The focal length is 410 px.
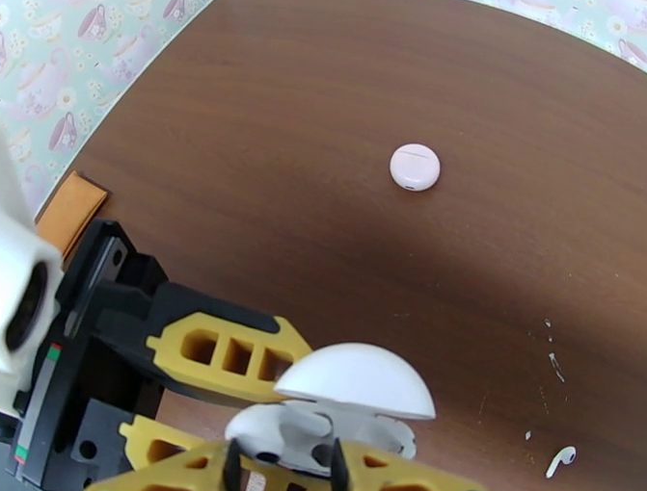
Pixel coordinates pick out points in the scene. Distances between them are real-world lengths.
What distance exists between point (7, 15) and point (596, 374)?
2.676 feet

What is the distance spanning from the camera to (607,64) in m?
0.43

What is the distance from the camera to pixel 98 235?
12.9cm

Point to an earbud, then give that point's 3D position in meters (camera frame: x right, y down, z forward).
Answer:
(283, 437), at (-0.010, 0.052, 0.100)

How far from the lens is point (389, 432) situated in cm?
11.0

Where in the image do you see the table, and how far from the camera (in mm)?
[503,85], 431 mm

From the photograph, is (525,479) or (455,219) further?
(455,219)

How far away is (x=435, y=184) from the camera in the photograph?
38.6 cm

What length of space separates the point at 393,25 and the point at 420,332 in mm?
427

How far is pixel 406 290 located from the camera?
0.35 meters

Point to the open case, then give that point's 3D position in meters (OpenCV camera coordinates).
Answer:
(355, 391), at (0.009, 0.039, 0.103)

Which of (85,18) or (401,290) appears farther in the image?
(85,18)

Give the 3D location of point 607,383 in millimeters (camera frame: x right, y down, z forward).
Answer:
(260, 120, 273)

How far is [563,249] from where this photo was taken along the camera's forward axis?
13.16 inches

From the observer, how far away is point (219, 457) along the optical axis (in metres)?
0.08

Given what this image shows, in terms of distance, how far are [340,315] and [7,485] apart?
0.46 metres

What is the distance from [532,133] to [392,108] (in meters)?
0.17

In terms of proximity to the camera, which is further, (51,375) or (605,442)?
(605,442)

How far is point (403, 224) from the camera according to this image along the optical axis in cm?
37.3

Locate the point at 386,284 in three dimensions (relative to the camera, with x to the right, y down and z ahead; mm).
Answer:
(54, 34, 351)
